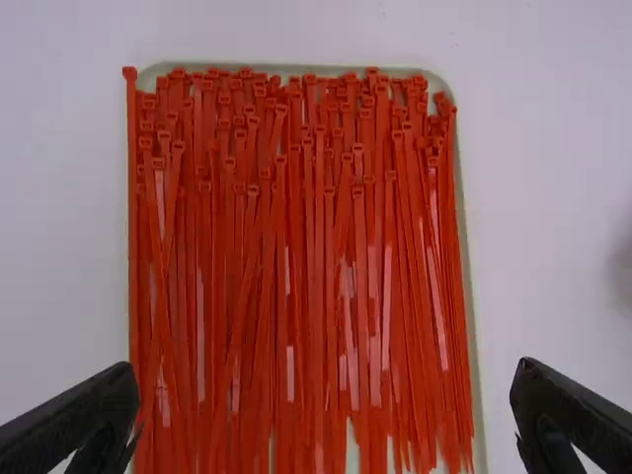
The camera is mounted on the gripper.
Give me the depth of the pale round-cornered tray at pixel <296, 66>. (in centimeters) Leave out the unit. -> 31.0
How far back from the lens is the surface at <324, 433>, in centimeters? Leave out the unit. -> 28.7
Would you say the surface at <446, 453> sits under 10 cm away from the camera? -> No
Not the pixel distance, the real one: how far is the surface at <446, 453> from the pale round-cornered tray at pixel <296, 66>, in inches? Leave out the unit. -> 12.9
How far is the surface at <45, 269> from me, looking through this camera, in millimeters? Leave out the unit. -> 274
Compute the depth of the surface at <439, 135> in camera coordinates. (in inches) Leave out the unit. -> 12.8
